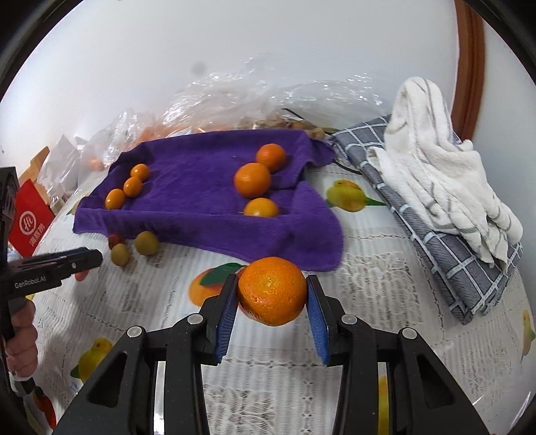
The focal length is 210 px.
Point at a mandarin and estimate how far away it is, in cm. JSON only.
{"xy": [272, 290], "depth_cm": 9.7}
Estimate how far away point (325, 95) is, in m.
0.262
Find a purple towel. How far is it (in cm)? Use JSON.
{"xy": [201, 187], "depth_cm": 26.4}
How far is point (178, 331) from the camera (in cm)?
6.5
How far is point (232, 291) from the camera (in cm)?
9.6
